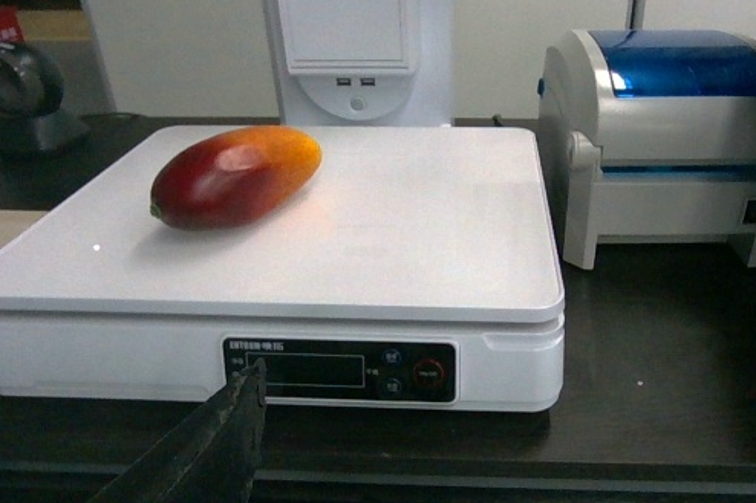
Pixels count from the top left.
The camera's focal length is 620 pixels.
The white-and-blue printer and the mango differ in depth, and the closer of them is the mango.
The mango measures 6 cm across.
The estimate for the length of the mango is 11 cm.
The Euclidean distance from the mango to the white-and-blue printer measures 31 cm.
